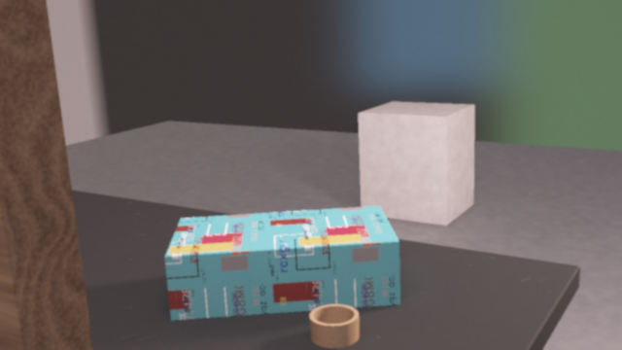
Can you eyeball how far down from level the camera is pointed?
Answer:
14°
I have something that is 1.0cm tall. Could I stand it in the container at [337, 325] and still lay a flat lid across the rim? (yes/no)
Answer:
yes
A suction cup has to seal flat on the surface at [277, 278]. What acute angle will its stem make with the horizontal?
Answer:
0°
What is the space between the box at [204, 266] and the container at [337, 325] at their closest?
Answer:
3.7cm
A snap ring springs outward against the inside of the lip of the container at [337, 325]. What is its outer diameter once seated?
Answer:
4.0cm
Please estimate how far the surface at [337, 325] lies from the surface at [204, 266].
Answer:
16.0cm
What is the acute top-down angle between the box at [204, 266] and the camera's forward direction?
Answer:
87°
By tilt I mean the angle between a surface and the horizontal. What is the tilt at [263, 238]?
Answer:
0°
